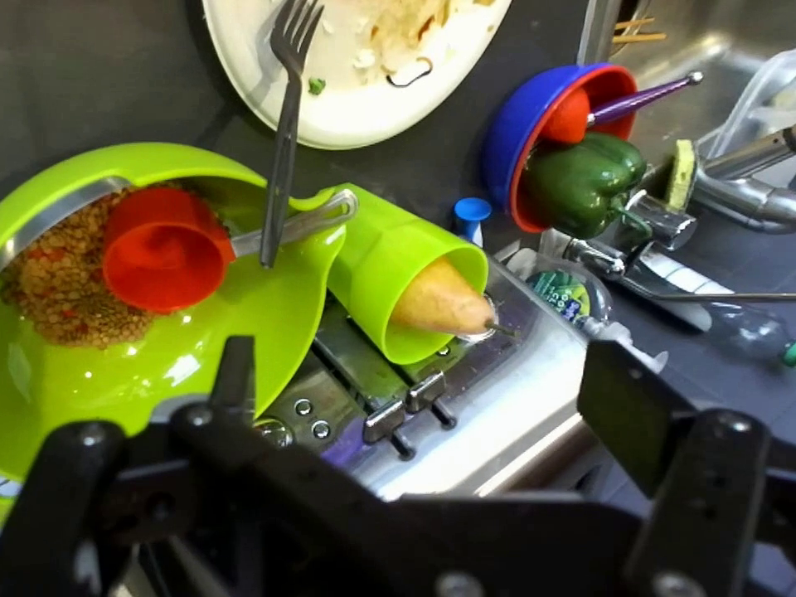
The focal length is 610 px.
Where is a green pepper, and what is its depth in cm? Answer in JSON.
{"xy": [583, 177], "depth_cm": 46.2}
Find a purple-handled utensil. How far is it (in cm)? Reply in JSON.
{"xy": [627, 104], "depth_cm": 47.5}
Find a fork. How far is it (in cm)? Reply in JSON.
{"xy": [288, 27], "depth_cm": 31.6}
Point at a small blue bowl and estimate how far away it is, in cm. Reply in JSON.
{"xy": [604, 80], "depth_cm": 45.9}
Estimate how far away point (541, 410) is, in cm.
38.3
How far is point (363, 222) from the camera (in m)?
0.376
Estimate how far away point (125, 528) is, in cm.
11.1
